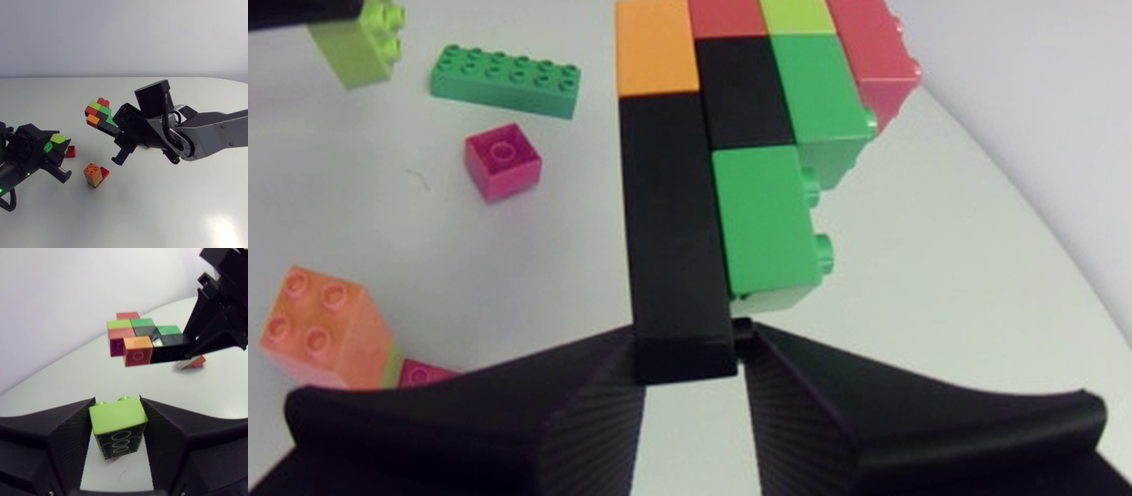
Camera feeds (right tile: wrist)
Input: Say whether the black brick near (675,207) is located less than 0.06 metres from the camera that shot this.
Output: no
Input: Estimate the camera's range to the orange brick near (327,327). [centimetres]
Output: ~11.9 centimetres
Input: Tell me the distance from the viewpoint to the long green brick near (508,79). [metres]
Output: ~0.277 metres
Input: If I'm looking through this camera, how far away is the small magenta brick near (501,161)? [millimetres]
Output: ~240 millimetres
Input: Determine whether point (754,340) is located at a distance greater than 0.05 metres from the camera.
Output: yes
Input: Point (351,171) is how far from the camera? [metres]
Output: ~0.224 metres
